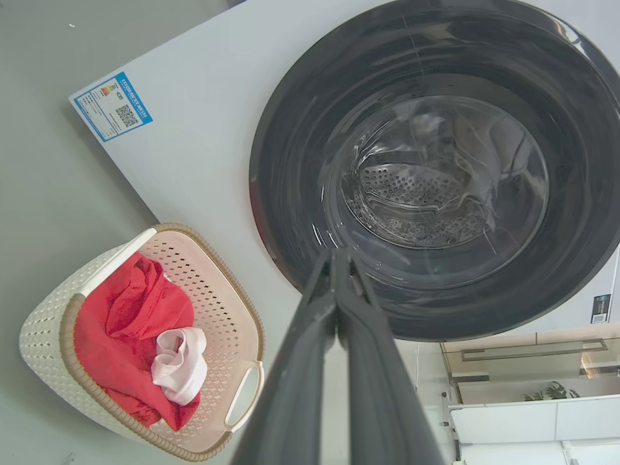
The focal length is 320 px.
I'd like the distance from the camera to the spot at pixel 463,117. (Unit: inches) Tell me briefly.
I'd estimate 15.1 inches.
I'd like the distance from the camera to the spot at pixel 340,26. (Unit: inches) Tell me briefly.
I'd estimate 13.9 inches.
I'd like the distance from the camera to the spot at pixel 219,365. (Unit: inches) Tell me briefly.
I'd estimate 22.5 inches.
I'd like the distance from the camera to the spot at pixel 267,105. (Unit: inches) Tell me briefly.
I'd estimate 16.5 inches.
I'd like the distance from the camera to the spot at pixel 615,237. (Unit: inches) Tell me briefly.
I'd estimate 14.0 inches.
